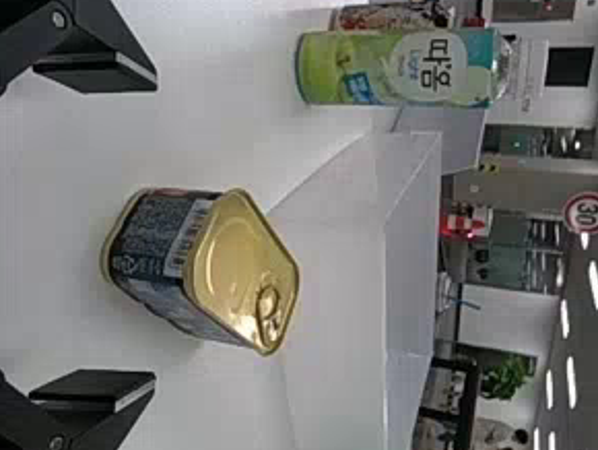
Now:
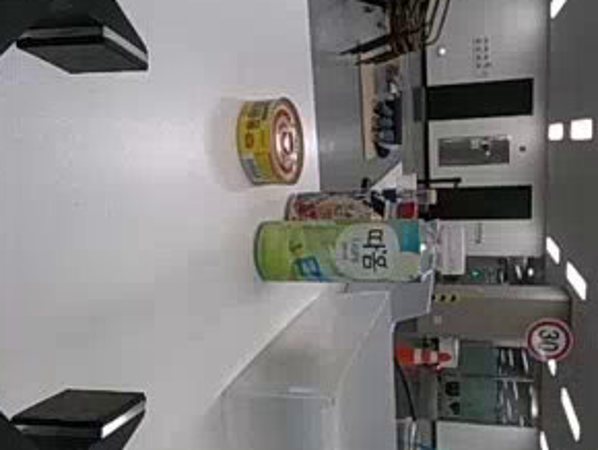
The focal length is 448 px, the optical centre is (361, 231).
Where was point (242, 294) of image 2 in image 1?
[283, 115]
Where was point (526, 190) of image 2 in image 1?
[587, 54]
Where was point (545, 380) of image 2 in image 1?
[575, 253]
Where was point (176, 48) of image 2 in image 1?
out of view
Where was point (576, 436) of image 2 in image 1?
[597, 305]
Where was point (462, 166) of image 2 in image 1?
[519, 22]
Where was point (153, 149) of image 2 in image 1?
out of view
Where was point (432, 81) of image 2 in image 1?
out of view
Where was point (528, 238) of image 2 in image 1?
[581, 107]
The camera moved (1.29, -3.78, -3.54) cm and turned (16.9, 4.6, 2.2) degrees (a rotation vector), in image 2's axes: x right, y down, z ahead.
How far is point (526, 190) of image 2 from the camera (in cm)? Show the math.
Match in image 1: (587, 54)
Lens distortion: small
Corrected for the turn = (587, 54) rotated by (-16.9, -4.6, -2.2) degrees = (526, 191)
Disparity in y = 191 − 190 = 1 px, too small to triangulate
Depth ≈ 990.2 cm
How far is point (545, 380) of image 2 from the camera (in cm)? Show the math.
Match in image 1: (575, 253)
Lens distortion: small
Corrected for the turn = (575, 253) rotated by (-16.9, -4.6, -2.2) degrees = (546, 380)
Disparity in x = 546 − 545 = 1 px, too small to triangulate
Depth ≈ 831.6 cm
